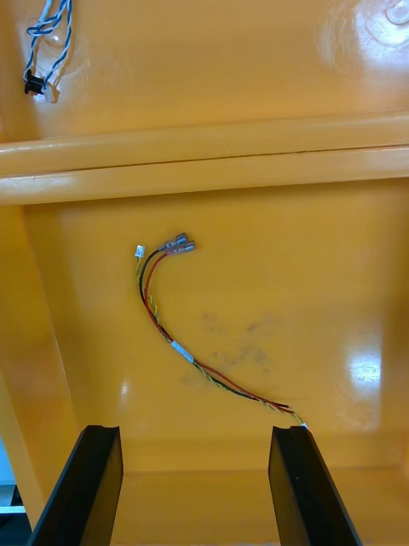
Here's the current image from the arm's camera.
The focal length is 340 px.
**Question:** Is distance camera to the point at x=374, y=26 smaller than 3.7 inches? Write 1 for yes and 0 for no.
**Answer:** 0

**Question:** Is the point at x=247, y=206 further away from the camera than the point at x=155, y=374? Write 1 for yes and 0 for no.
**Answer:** 0

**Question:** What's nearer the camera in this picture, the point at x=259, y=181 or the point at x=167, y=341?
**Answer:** point at x=259, y=181

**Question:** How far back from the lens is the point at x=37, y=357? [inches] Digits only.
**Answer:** 10

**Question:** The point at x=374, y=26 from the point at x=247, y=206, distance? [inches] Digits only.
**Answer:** 5

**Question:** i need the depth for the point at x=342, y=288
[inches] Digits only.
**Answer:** 10

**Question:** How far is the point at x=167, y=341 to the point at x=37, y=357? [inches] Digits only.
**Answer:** 4

